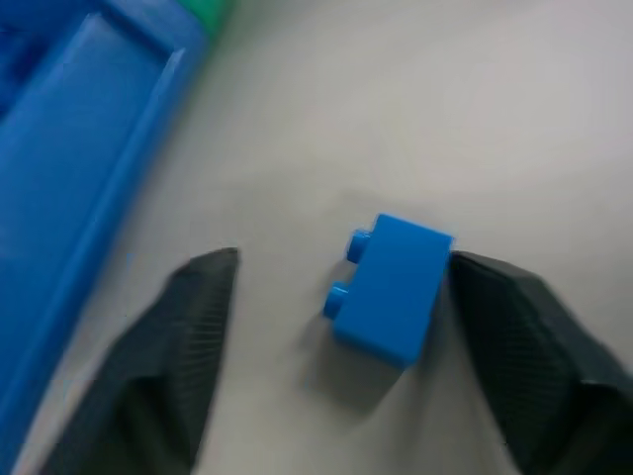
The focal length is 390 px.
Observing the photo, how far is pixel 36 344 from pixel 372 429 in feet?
0.246

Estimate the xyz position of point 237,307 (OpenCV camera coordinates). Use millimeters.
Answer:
(-22, 19, 108)

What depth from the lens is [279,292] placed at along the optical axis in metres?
0.108

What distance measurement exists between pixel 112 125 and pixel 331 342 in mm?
78

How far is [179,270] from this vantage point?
0.087 metres

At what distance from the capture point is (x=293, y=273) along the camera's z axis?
0.111 meters

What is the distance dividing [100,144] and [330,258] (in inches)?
2.58

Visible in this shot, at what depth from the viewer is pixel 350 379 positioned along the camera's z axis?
97 millimetres

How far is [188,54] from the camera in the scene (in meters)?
0.114

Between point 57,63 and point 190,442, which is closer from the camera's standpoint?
point 190,442

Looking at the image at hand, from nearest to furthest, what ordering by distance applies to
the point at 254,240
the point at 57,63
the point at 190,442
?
the point at 190,442 → the point at 57,63 → the point at 254,240

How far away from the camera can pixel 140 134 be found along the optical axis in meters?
0.100

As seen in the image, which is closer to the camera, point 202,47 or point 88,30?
point 88,30

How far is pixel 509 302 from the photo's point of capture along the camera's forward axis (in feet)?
0.245

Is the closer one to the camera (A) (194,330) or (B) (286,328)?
(A) (194,330)

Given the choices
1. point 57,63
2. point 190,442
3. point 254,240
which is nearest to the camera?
point 190,442

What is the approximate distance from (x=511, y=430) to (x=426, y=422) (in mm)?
22

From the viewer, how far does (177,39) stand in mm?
110

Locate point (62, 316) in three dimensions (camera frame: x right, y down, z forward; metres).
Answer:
(-0.054, 0.016, 0.082)

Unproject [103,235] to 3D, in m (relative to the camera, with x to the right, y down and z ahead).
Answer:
(-0.050, -0.001, 0.091)

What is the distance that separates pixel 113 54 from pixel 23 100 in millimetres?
26

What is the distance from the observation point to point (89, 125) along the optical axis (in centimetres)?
9.3

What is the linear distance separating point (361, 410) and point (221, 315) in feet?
0.135
